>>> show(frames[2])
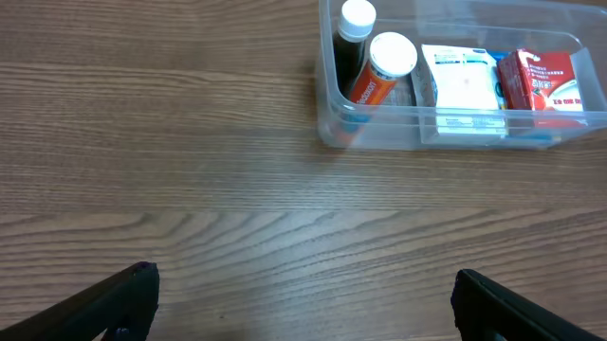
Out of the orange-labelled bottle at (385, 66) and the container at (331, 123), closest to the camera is the orange-labelled bottle.
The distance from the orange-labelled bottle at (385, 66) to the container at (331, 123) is 3.3 in.
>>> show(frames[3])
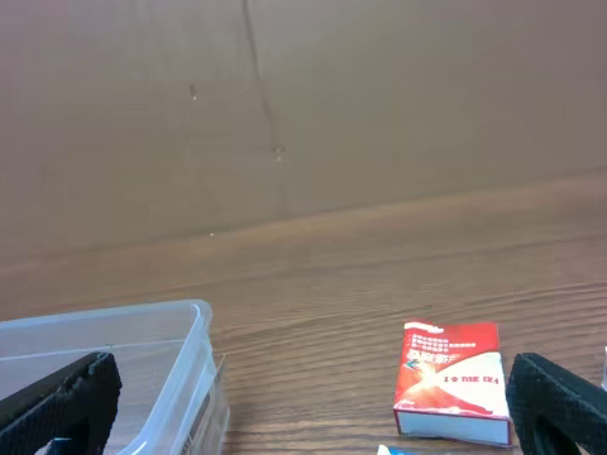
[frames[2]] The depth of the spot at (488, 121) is 10.9 in.
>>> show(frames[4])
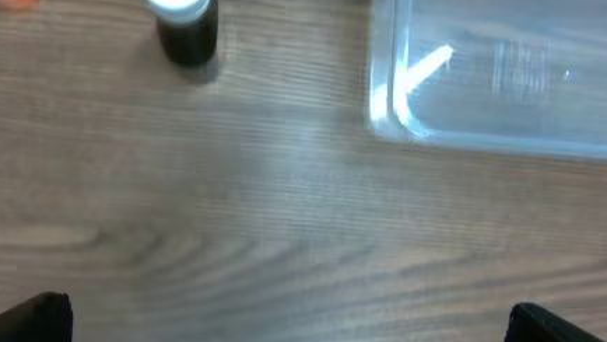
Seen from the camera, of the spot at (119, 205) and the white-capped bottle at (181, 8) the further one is the spot at (119, 205).
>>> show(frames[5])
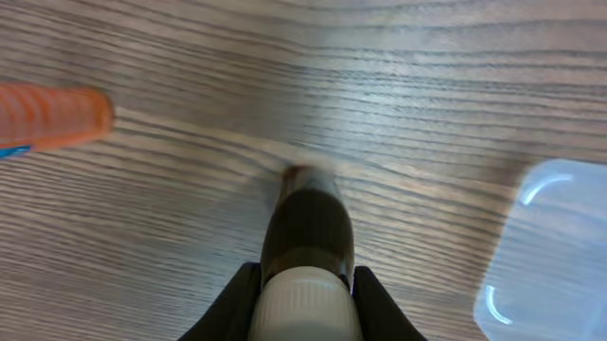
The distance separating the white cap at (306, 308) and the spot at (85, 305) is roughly 7.2 in.
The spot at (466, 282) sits 7.4 in from the camera.
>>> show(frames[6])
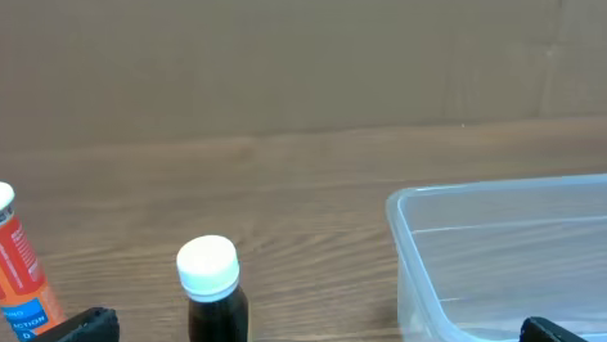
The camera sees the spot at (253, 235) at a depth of 15.9 in.
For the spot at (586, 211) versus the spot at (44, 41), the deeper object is the spot at (44, 41).
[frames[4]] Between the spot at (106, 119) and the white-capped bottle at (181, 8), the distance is 5.2 in.
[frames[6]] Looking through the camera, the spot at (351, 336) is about 11.5 in away.
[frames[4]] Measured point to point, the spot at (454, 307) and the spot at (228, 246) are 6.3 in apart.
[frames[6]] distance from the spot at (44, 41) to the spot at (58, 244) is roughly 11.9 in
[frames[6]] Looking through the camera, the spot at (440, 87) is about 23.8 in away.
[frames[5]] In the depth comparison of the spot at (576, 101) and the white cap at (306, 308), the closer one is the white cap at (306, 308).
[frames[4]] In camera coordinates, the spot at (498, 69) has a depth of 12.7 in.
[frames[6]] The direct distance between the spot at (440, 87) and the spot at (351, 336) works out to 16.8 in.
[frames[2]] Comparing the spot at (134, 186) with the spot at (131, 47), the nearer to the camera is the spot at (134, 186).
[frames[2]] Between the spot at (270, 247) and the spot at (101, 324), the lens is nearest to the spot at (101, 324).
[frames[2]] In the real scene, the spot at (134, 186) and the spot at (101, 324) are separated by 9.9 in, point to point.
